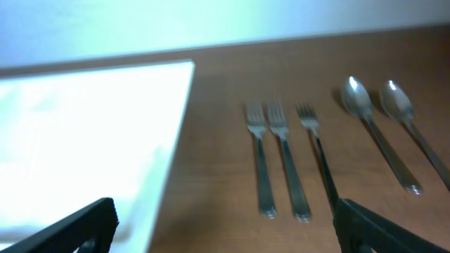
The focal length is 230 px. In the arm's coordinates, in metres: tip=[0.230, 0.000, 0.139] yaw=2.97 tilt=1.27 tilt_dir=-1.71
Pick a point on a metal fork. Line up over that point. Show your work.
Metal fork: pixel (277, 118)
Where the gripper would land: below the image
Gap right in the image ≈ 0.068 m
Gap up in the image ≈ 0.226 m
Image right, in the arm's axes = (cos(yaw), sin(yaw)) = (cos(2.97), sin(2.97)) = (-0.985, 0.171)
Image up, in the arm's axes = (-sin(yaw), cos(yaw)) = (-0.171, -0.985)
Move = gap right × image right + gap up × image up = 0.068 × (-0.985, 0.171) + 0.226 × (-0.171, -0.985) = (-0.106, -0.211) m
New position = tip + move = (0.230, 0.000) + (-0.106, -0.211) = (0.124, -0.211) m
Length of the move = √((-0.106)² + (-0.211)²) = 0.236 m
Lined up before the move (within 0.02 m)? 0.236 ≥ 0.02, so no
